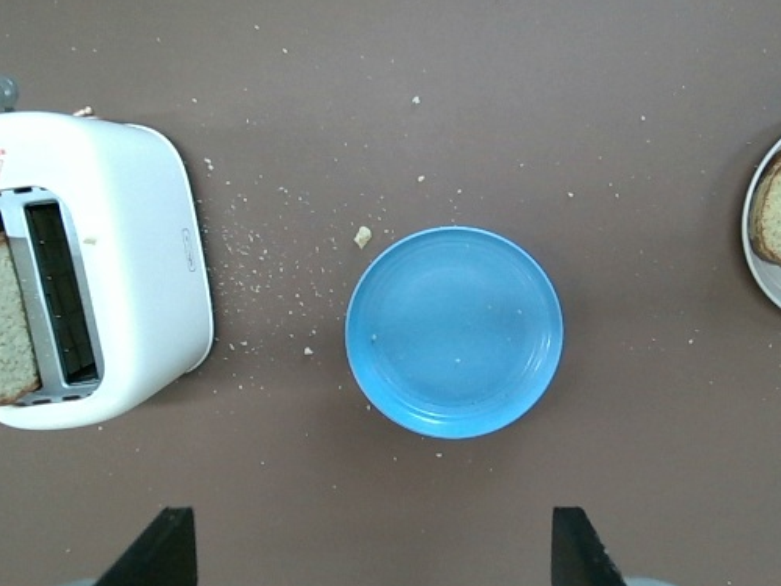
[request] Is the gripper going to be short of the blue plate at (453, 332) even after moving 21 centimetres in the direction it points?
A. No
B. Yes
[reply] B.
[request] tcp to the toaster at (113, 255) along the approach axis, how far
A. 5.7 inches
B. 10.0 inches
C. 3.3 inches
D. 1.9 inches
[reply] B.
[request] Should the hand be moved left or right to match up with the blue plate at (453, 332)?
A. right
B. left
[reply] A.
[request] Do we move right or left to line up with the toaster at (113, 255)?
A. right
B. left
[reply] B.
